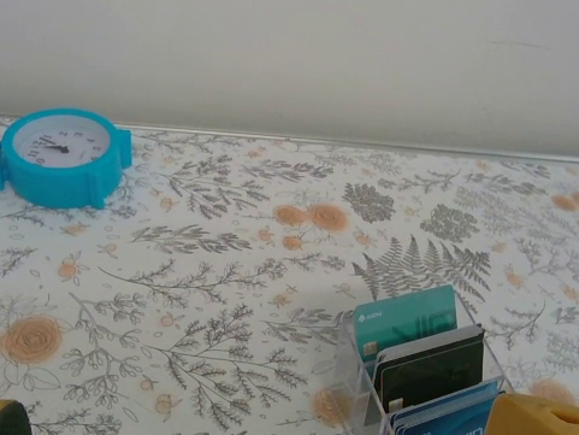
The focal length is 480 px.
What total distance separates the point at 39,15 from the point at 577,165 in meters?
0.702

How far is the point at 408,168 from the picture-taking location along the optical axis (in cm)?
59.1

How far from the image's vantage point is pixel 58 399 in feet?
0.970

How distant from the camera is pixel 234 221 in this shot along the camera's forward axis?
0.456 metres

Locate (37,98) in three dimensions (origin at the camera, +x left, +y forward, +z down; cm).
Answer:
(30.0, 54.6, -14.3)

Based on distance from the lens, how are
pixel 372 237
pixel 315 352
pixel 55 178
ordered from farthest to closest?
pixel 372 237 → pixel 55 178 → pixel 315 352

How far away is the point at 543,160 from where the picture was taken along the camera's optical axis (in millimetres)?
678

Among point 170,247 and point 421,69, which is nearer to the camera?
point 170,247

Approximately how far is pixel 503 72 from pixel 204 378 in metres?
0.541

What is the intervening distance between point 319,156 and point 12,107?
373 mm

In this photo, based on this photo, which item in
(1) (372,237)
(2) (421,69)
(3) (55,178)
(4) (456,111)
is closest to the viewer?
(3) (55,178)

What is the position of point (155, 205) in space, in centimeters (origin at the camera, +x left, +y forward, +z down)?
(12.8, 44.7, -1.2)

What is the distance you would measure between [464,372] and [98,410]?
0.250 m

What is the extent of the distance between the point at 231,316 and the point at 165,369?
70 mm

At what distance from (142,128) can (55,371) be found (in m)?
0.306

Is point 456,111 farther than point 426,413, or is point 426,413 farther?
point 456,111

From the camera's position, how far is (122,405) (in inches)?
11.95

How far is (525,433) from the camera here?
0.271 ft

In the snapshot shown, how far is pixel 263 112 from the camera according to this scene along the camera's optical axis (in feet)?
2.017

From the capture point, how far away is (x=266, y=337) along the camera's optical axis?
370 millimetres

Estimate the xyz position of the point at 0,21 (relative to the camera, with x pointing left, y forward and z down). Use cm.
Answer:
(30.5, 48.3, -20.8)

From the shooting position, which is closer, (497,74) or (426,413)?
(426,413)

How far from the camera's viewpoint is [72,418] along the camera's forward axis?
0.289 m
